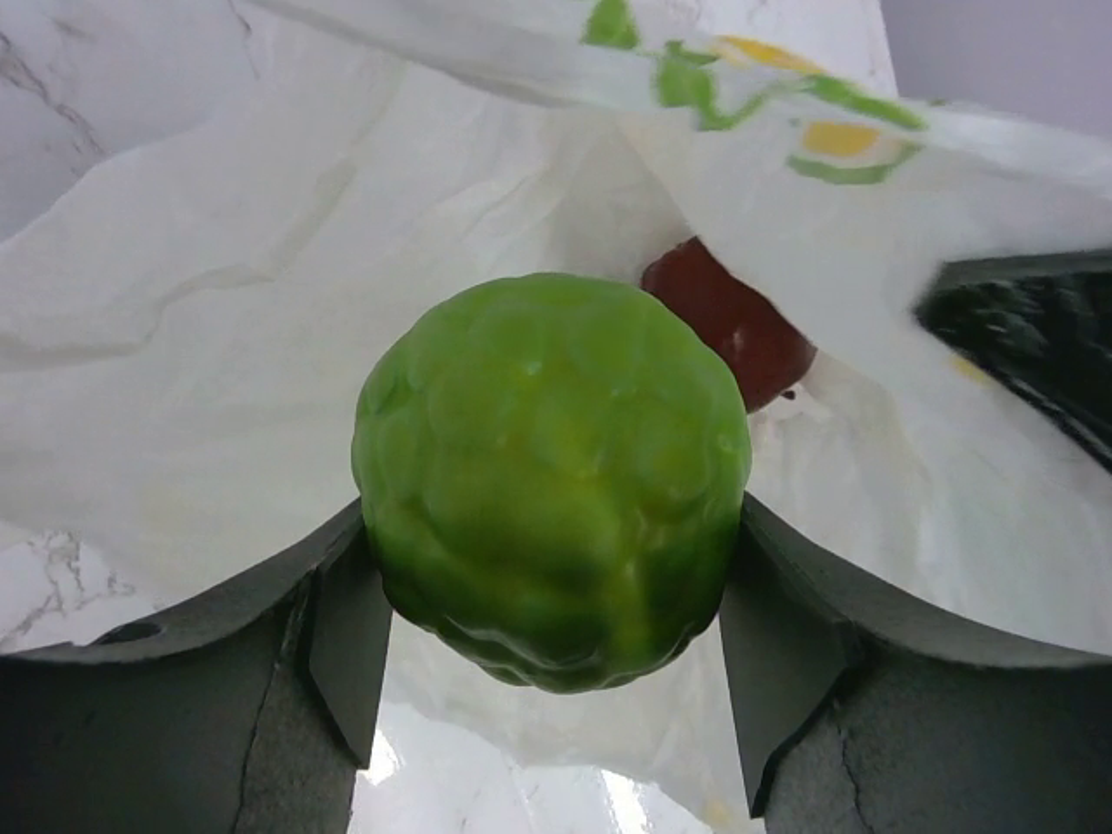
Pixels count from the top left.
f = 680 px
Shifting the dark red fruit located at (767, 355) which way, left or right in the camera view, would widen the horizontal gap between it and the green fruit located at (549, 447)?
Right

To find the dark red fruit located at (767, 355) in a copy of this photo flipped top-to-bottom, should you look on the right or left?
Right

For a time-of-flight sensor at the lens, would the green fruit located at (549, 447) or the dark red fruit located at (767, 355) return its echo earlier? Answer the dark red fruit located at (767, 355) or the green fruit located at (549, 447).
The green fruit

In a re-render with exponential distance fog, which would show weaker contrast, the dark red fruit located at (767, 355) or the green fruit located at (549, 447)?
The dark red fruit

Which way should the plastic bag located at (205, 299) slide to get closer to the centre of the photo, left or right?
Right

